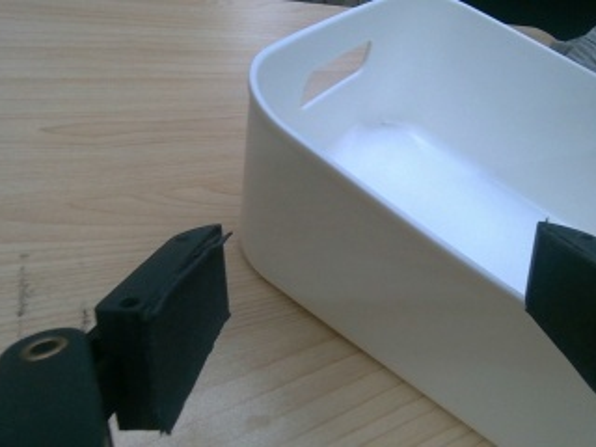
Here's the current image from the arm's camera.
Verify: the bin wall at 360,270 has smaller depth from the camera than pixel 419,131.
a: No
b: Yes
b
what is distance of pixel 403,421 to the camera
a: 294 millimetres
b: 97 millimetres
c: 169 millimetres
c
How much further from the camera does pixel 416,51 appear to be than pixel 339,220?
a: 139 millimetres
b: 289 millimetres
a
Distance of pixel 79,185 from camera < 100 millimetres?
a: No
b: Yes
a
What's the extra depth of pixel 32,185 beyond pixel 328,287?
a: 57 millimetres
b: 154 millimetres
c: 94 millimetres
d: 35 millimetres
d
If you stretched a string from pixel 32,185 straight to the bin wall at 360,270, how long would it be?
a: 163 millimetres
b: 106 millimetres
a
